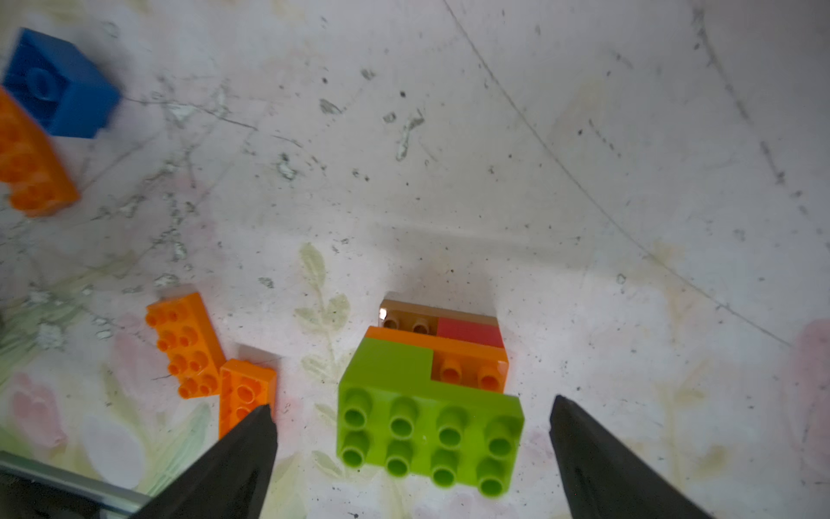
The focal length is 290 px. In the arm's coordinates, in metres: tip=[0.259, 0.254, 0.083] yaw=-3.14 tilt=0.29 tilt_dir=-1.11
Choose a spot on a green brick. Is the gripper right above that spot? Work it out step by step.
Green brick: at (442, 431)
Where the gripper would land: (413, 417)
Error right in the image ≈ 0.010 m
Error up in the image ≈ -0.005 m
Image right, in the arm's axes = (cos(yaw), sin(yaw)) = (cos(-3.14), sin(-3.14)) = (-1.000, -0.002)
Image up, in the arm's axes = (-sin(yaw), cos(yaw)) = (0.002, -1.000)
Move = error right × image right + error up × image up = 0.010 × (-1.000, -0.002) + (-0.005) × (0.002, -1.000) = (-0.010, 0.005) m
Target = tip + move = (0.259, 0.254) + (-0.010, 0.005) = (0.249, 0.259) m
Distance to move = √((-0.010)² + 0.005²) = 0.011 m
Lined up (within 0.02 m)? 0.011 < 0.02, so yes
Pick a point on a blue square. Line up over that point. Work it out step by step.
Blue square: at (76, 116)
Where the gripper would land: (413, 417)
Error right in the image ≈ -0.177 m
Error up in the image ≈ 0.100 m
Image right, in the arm's axes = (cos(yaw), sin(yaw)) = (cos(-3.14), sin(-3.14)) = (-1.000, -0.002)
Image up, in the arm's axes = (-sin(yaw), cos(yaw)) = (0.002, -1.000)
Move = error right × image right + error up × image up = -0.177 × (-1.000, -0.002) + 0.100 × (0.002, -1.000) = (0.177, -0.100) m
Target = tip + move = (0.259, 0.254) + (0.177, -0.100) = (0.436, 0.154) m
Distance to move = √(0.177² + (-0.100)²) = 0.203 m
Lined up to begin with (within 0.02 m)? 0.203 ≥ 0.02, so no
